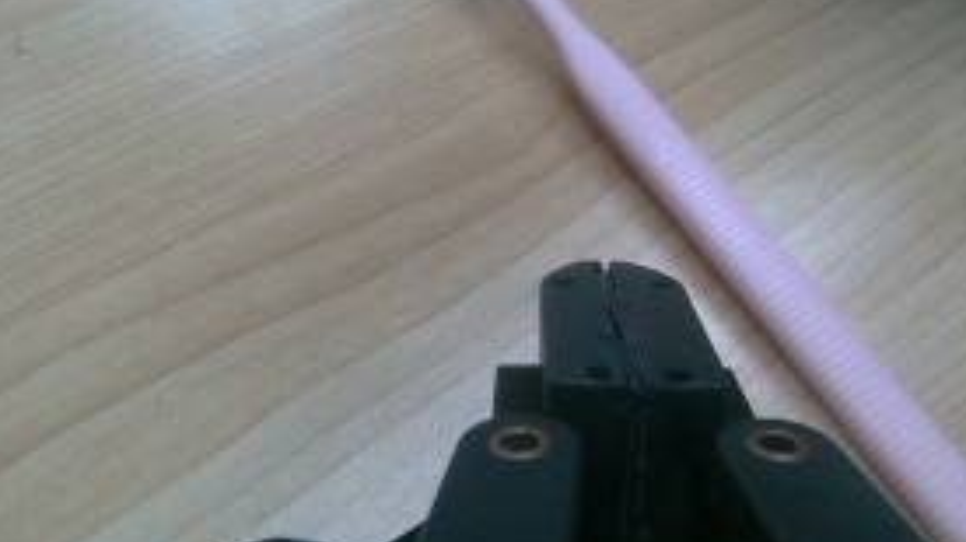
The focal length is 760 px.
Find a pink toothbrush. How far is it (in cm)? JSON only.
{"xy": [726, 236], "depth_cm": 14.6}
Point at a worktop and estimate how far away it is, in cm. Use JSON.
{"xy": [131, 183], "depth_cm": 15.2}
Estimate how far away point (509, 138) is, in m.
0.162
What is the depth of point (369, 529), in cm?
12.4
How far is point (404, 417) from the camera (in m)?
0.132
